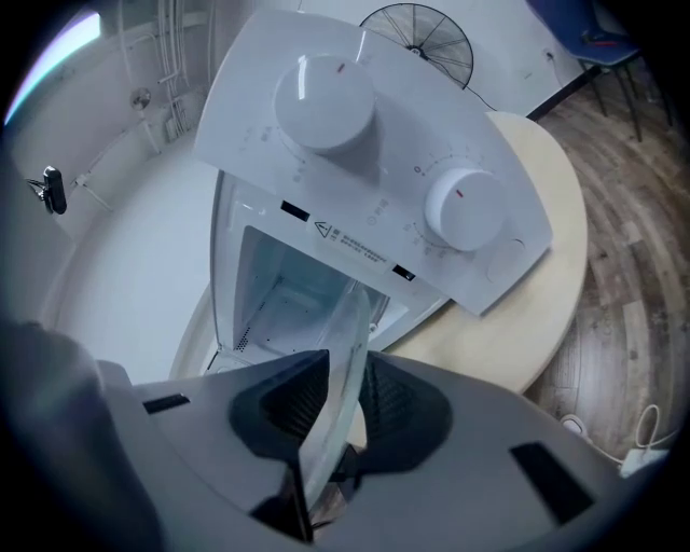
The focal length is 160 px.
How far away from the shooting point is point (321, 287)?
493 mm

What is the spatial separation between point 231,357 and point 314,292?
0.290 metres

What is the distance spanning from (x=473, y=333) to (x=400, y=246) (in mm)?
121

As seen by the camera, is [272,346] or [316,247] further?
[272,346]

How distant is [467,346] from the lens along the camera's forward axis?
0.412 ft

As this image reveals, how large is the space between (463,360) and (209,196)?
1.696 m

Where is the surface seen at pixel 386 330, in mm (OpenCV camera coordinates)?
(49, 71, 186)

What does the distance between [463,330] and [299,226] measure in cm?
18.1

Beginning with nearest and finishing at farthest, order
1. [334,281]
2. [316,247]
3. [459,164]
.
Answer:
[459,164] → [316,247] → [334,281]

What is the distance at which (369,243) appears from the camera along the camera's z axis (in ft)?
0.305

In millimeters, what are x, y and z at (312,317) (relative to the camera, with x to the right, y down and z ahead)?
(-96, 131, 448)

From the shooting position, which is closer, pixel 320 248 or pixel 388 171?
pixel 388 171

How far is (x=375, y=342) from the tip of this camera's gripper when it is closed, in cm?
11.5

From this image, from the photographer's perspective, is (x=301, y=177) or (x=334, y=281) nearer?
(x=301, y=177)

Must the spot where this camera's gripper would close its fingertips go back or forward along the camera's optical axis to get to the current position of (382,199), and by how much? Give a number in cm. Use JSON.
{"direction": "back", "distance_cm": 2.9}

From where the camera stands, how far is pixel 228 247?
0.135 m

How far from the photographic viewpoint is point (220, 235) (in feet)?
0.419

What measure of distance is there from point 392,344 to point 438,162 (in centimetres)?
22.5

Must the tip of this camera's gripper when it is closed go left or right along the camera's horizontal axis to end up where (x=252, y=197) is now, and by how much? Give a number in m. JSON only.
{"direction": "left", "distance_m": 0.064}

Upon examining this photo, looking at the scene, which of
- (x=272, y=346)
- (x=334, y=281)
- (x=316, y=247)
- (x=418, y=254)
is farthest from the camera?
(x=334, y=281)

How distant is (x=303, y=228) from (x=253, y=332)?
1.019 feet

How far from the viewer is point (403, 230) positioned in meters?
0.086

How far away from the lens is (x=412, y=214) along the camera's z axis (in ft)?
0.263

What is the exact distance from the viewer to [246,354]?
0.276 metres

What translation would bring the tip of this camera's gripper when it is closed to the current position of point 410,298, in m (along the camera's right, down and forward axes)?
(0.071, -0.027, 0.047)

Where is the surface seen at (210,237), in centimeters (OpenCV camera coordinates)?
(-12.8, -3.2, 12.6)

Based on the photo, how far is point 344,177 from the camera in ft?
0.240
